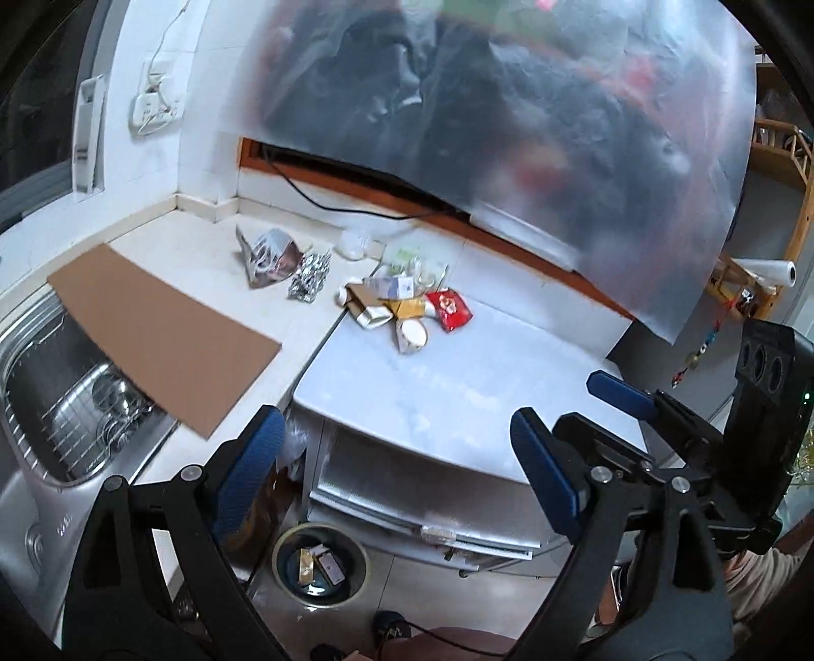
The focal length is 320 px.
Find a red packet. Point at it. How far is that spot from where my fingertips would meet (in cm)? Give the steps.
Where the fingertips would meet: at (399, 404), depth ~ 13.1 cm
Red packet: at (449, 309), depth ~ 57.1 cm
Forward = object depth - fingertip depth = 57.1 - 13.1 = 44.0 cm
Right of the fingertips ~ 9.0 cm
Down from the fingertips ~ -5.8 cm
Total distance = sqrt(forward**2 + right**2 + down**2) = sqrt(44.0**2 + 9.0**2 + (-5.8)**2) = 45.3 cm
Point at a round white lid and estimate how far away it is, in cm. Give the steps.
Pixel: (412, 333)
Edges: (409, 319), (415, 350)
Apparent span = sqrt((415 - 409)**2 + (350 - 319)**2) = 32 px
Actual span ~ 5.1 cm
Distance = focal length * actual span / apparent span = 320 * 5.1 / 32 = 51.0 cm
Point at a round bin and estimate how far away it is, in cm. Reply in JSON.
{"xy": [319, 565], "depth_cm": 71.6}
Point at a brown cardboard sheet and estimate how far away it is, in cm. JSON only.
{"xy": [163, 326], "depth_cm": 36.3}
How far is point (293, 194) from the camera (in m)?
0.655
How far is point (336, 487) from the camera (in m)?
0.575
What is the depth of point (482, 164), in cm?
50.4
